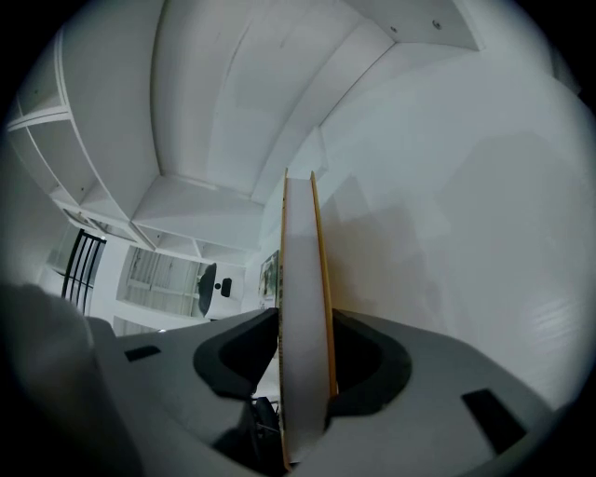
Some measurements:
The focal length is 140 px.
Comparing the point at x=344, y=280 and the point at x=244, y=335, the smaller distance from the camera belongs to the point at x=244, y=335.
Of the point at x=250, y=260 and the point at x=190, y=152, the one farther from the camera is the point at x=250, y=260.
The point at x=178, y=270 sits deeper in the scene than the point at x=297, y=288, by 356.1 cm.
The direct distance between the point at x=178, y=270 and the point at x=244, y=335 works out to 535.8 cm.
Measured from the camera, the point at x=191, y=148 is 36.3 cm away.
